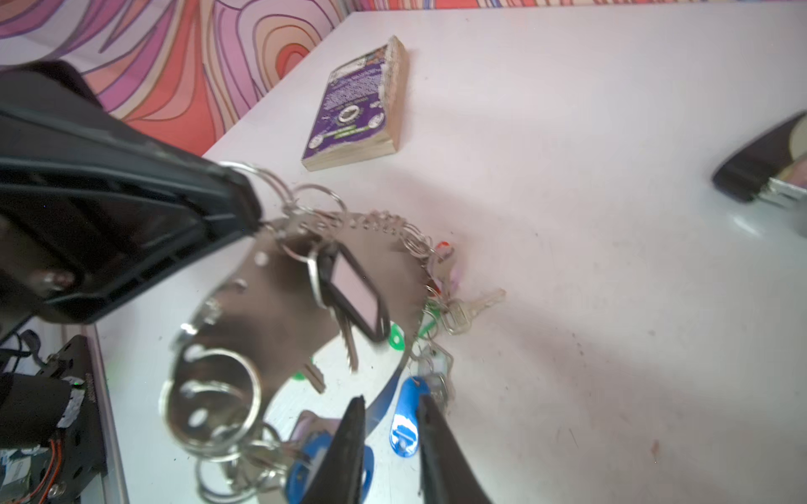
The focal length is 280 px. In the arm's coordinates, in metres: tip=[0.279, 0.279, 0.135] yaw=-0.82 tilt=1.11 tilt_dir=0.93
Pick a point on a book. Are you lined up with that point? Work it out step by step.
Book: pixel (357, 124)
Spot straight below the gripper: (444, 435)
Error right in the picture ~ -0.067 m
Error up in the picture ~ 0.315 m
Picture right, in the arm's axes = (cos(yaw), sin(yaw)) = (cos(-0.82), sin(-0.82)) = (0.682, -0.731)
Picture up, in the arm's axes = (-sin(yaw), cos(yaw)) = (0.731, 0.682)
Move = error right * picture right + error up * picture up = -0.067 * (0.682, -0.731) + 0.315 * (0.731, 0.682) = (0.185, 0.264) m
New position = tip + move = (0.279, 0.279) + (0.185, 0.264) = (0.464, 0.543) m
Distance to move = sqrt(0.185**2 + 0.264**2) = 0.322 m
Lined up (within 0.02 m)? 0.322 >= 0.02, so no
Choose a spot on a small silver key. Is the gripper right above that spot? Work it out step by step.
Small silver key: pixel (460, 313)
Spot straight below the gripper: (444, 435)
Error right in the picture ~ 0.023 m
Error up in the picture ~ 0.077 m
Picture right, in the arm's axes = (cos(yaw), sin(yaw)) = (cos(-0.82), sin(-0.82)) = (0.682, -0.731)
Picture up, in the arm's axes = (-sin(yaw), cos(yaw)) = (0.731, 0.682)
Move = error right * picture right + error up * picture up = 0.023 * (0.682, -0.731) + 0.077 * (0.731, 0.682) = (0.072, 0.036) m
New position = tip + move = (0.279, 0.279) + (0.072, 0.036) = (0.351, 0.315) m
Distance to move = sqrt(0.072**2 + 0.036**2) = 0.080 m
Lined up (within 0.02 m)? 0.080 >= 0.02, so no
